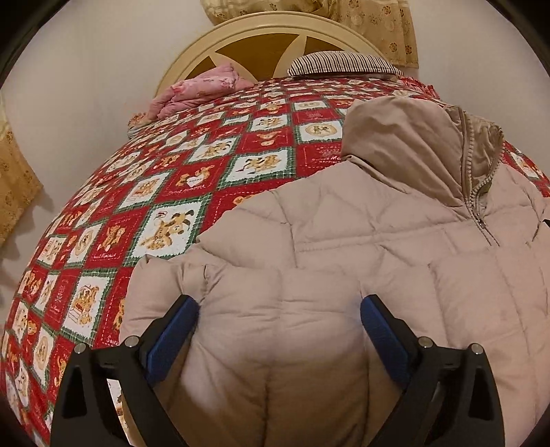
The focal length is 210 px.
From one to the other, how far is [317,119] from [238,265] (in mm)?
335

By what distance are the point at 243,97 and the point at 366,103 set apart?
720 mm

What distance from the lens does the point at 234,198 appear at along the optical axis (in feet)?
0.69

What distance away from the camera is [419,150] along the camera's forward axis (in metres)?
0.13

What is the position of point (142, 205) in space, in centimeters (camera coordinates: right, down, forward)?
(-18.1, -4.3, 24.2)

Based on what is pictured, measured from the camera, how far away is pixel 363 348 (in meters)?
0.09

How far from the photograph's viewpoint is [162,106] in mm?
875

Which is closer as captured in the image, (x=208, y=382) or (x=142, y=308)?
(x=208, y=382)

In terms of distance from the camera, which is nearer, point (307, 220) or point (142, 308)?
point (142, 308)

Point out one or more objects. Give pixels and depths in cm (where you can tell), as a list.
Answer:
- beige quilted puffer jacket (343, 248): 13.0 cm
- cream headboard (261, 38)
- striped pillow (343, 64): 78.8 cm
- pink folded blanket (199, 89): 81.9 cm

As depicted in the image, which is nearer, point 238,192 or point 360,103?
point 360,103

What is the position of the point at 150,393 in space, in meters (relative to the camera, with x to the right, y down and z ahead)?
(-0.037, 0.046, 0.041)

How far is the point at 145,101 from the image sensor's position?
119.7 centimetres

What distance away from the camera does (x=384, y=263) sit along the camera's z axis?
11.8 centimetres

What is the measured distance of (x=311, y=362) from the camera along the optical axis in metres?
0.09

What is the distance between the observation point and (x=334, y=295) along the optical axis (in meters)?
0.11

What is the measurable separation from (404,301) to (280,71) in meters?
1.49

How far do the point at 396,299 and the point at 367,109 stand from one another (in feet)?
0.49
